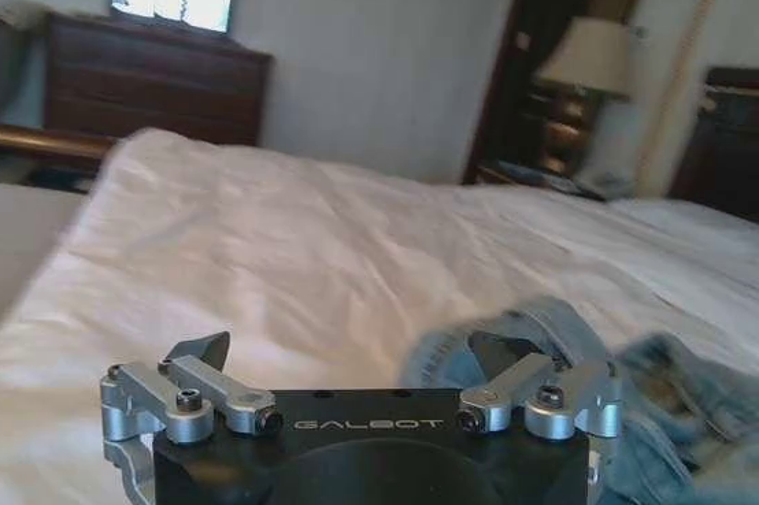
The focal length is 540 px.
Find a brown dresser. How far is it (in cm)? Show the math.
Pixel: (121, 75)
Edges: (47, 70), (264, 95)
Span in the image = √((264 - 47)² + (95 - 70)²) = 218 px
Physical span ≈ 112.0 cm
Depth = focal length × physical span / span in the image = 540 × 112.0 / 218 = 277.4 cm
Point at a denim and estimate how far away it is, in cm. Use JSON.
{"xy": [681, 479], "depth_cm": 27.6}
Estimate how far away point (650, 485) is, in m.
0.284
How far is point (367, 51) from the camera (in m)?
3.614
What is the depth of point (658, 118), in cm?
240.4
